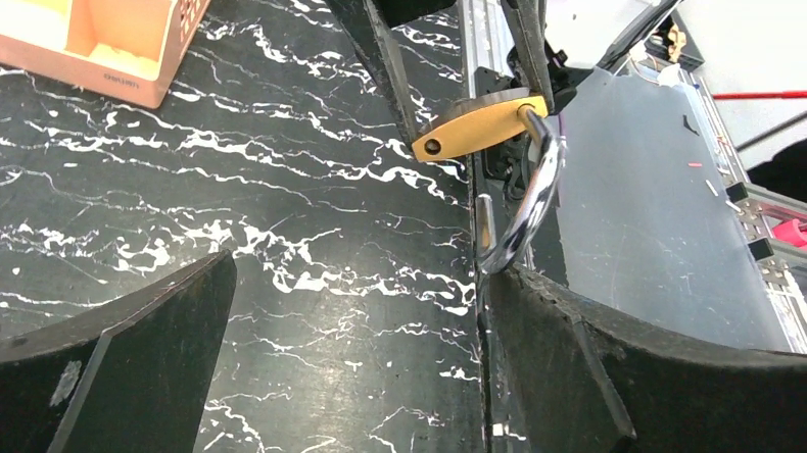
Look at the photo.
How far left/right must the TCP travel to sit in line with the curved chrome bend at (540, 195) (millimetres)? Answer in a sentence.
I need to move sideways to line up with the curved chrome bend at (540, 195), and the move is 49 mm right.

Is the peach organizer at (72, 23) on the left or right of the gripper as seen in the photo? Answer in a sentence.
Compared with the jaws, the peach organizer at (72, 23) is off to the left.

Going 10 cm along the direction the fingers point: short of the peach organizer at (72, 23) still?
Yes

